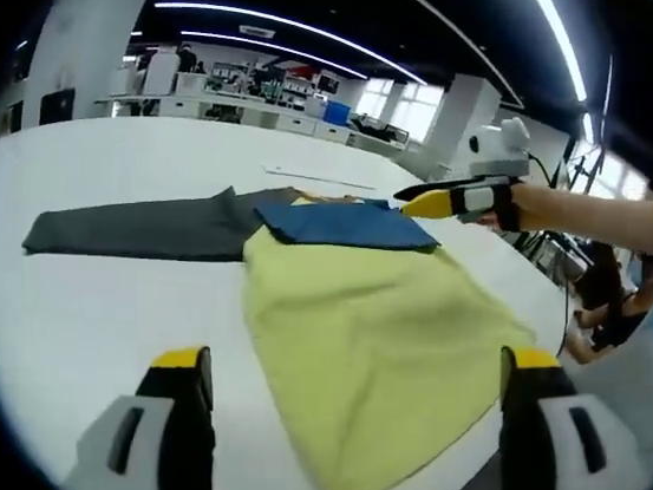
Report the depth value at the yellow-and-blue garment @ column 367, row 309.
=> ~9.5 inches.
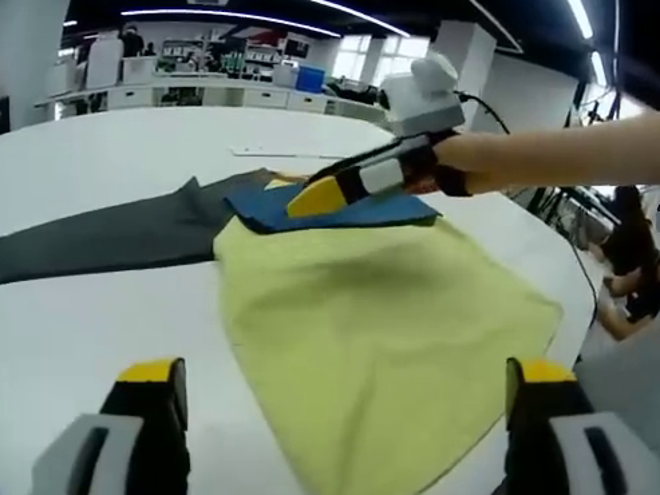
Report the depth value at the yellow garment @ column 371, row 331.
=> ~8.5 inches.
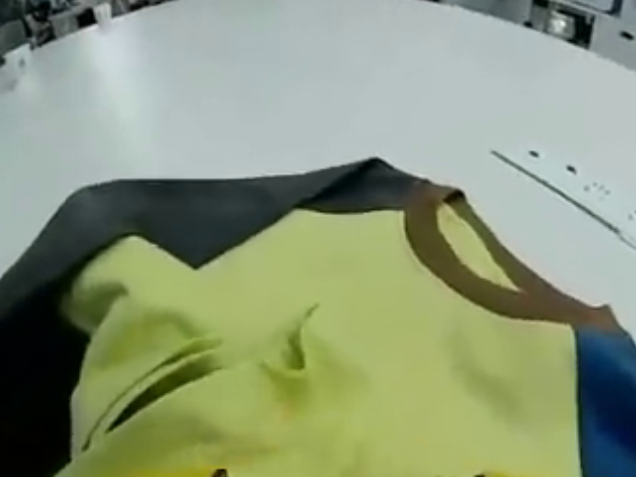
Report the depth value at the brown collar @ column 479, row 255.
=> ~8.5 inches.
